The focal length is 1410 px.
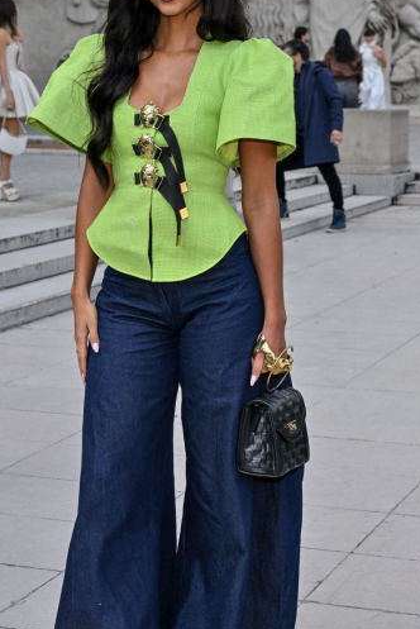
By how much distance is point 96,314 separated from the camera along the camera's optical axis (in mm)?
3330

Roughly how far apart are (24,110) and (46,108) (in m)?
9.28

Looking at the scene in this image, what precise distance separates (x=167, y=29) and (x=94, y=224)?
1.59 ft

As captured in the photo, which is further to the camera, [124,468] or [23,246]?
[23,246]

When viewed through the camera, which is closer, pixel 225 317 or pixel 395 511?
pixel 225 317

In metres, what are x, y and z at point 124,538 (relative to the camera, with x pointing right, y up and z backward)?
(-0.20, -0.53, -3.30)

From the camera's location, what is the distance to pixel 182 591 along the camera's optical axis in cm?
338

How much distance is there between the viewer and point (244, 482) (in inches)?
129

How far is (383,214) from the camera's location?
46.7 feet

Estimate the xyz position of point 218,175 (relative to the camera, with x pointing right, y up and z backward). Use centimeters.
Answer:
(2, 32, -325)

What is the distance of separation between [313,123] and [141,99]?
8846 millimetres

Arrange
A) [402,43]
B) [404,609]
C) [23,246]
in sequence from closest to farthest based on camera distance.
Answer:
[404,609], [23,246], [402,43]

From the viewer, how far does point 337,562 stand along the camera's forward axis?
454 centimetres

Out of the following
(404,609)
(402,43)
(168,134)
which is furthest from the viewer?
(402,43)

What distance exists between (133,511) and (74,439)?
277 cm

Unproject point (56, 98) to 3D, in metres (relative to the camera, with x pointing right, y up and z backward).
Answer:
(-0.36, 0.51, -3.31)

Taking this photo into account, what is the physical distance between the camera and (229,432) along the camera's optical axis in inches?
128

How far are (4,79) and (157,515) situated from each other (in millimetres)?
9352

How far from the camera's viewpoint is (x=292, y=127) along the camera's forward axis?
322 centimetres

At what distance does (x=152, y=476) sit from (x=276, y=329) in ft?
1.50

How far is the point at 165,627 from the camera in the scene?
3.42 m

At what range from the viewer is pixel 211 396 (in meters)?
3.26

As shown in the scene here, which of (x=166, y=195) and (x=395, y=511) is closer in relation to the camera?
(x=166, y=195)
